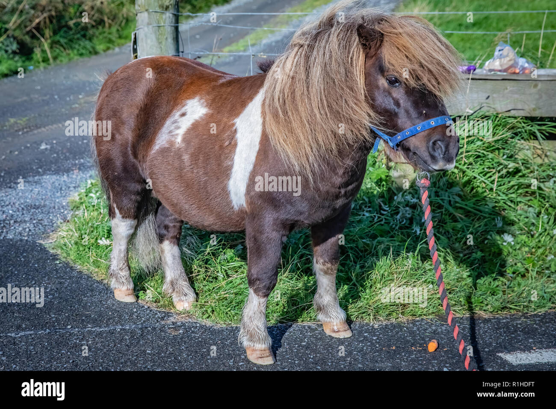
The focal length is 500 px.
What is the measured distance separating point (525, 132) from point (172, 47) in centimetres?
389

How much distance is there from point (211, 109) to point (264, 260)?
3.70 feet

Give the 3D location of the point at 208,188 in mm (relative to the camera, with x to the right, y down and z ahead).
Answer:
(-473, -109, 3410)

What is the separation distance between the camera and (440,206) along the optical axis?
5043mm

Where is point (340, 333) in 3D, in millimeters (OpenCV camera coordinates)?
(463, 950, 3699)

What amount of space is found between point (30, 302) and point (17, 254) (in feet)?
3.24

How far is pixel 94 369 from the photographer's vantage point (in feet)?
10.6

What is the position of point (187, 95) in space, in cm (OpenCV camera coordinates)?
(-67, -80, 370)

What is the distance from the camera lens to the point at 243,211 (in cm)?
333

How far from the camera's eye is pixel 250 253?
3.25 m

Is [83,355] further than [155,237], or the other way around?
[155,237]

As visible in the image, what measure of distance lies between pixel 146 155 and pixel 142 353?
143 cm

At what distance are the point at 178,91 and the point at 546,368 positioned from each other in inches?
126

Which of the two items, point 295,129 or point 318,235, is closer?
point 295,129

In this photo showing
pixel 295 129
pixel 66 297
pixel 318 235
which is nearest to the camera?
pixel 295 129

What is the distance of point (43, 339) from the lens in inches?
140

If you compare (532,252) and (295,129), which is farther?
(532,252)

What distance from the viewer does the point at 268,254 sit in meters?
3.17

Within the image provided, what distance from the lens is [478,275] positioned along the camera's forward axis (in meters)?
4.53

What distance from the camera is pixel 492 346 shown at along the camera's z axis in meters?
3.60

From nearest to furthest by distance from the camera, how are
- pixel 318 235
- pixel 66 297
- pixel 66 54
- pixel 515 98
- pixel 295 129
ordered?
pixel 295 129
pixel 318 235
pixel 66 297
pixel 515 98
pixel 66 54

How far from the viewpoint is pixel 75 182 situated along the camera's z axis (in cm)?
660

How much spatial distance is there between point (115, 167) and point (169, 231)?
0.69m
